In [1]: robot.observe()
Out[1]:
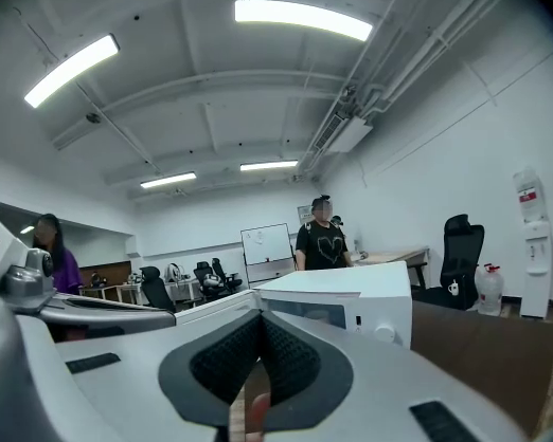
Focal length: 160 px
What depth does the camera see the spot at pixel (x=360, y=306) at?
0.27 metres
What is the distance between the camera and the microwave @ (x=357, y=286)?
0.32 metres
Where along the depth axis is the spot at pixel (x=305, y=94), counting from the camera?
2.15 metres
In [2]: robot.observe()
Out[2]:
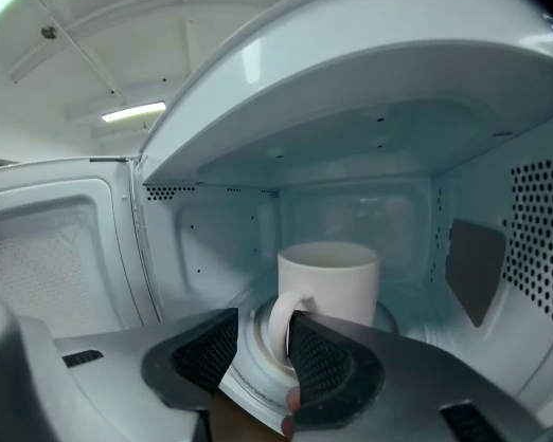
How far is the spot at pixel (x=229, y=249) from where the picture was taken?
0.25 metres
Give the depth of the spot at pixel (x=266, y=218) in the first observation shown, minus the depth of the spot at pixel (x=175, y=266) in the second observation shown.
4.30 metres
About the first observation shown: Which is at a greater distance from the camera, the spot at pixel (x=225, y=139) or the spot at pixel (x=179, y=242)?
The spot at pixel (x=179, y=242)
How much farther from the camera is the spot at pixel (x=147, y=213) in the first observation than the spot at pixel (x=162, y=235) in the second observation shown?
3.68 metres
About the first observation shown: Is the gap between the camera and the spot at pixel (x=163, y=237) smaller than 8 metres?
Yes
